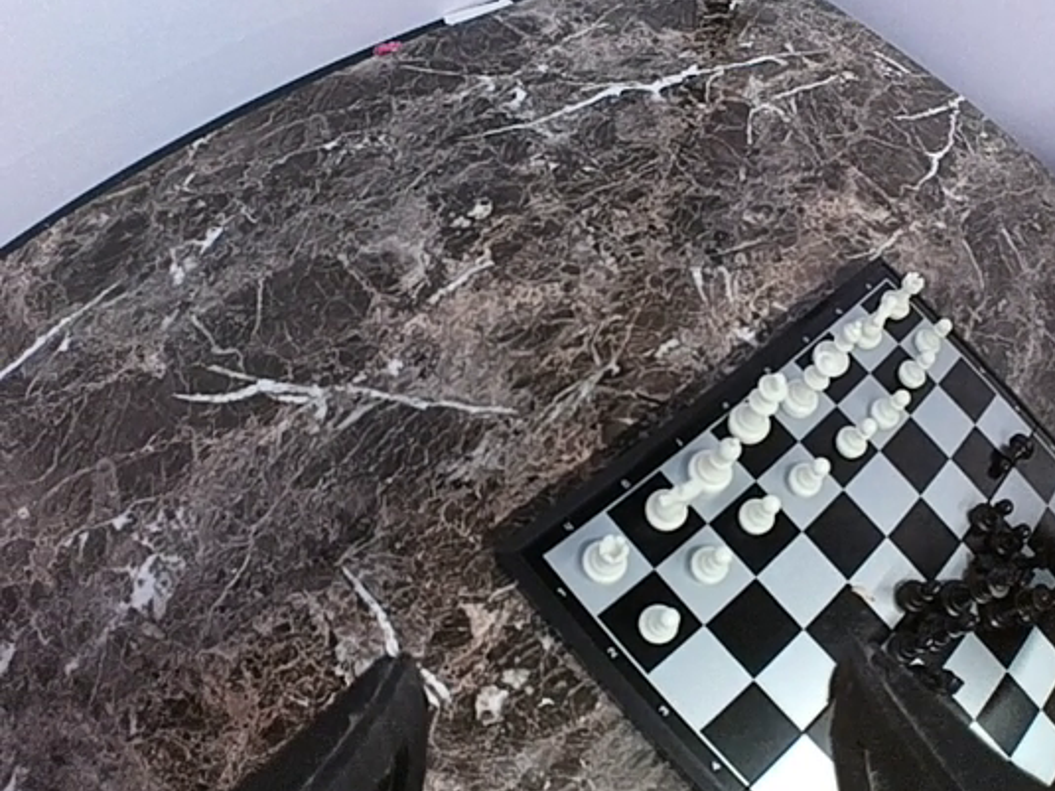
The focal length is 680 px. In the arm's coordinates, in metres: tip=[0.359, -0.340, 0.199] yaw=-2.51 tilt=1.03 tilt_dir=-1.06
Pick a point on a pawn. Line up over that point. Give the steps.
Pawn: at (809, 474)
Spot straight below the gripper: (541, 718)
Gap right in the image: about 0.114 m
Gap up in the image: about 0.103 m
Image right, in the arm's axes = (cos(yaw), sin(yaw)) = (cos(-2.51), sin(-2.51)) = (-0.807, -0.590)
Image up, in the arm's axes = (-sin(yaw), cos(yaw)) = (0.590, -0.807)
Move = gap right * image right + gap up * image up = 0.114 * (-0.807, -0.590) + 0.103 * (0.590, -0.807) = (-0.031, -0.150) m
New position = tip + move = (0.359, -0.340) + (-0.031, -0.150) = (0.328, -0.490) m
Length of the move = sqrt((-0.031)^2 + (-0.150)^2) = 0.153 m
Lined up already (within 0.02 m)? 0.153 >= 0.02, so no
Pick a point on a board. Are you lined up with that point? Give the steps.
Board: at (730, 697)
Spot straight below the gripper: (541, 718)
Gap right in the image: about 0.073 m
Gap up in the image: about 0.007 m
Image right, in the arm's axes = (cos(yaw), sin(yaw)) = (cos(-2.51), sin(-2.51)) = (-0.807, -0.590)
Image up, in the arm's axes = (-sin(yaw), cos(yaw)) = (0.590, -0.807)
Move = gap right * image right + gap up * image up = 0.073 * (-0.807, -0.590) + 0.007 * (0.590, -0.807) = (-0.055, -0.049) m
New position = tip + move = (0.359, -0.340) + (-0.055, -0.049) = (0.304, -0.389) m
Length of the move = sqrt((-0.055)^2 + (-0.049)^2) = 0.074 m
Lined up (within 0.02 m)? 0.074 >= 0.02, so no
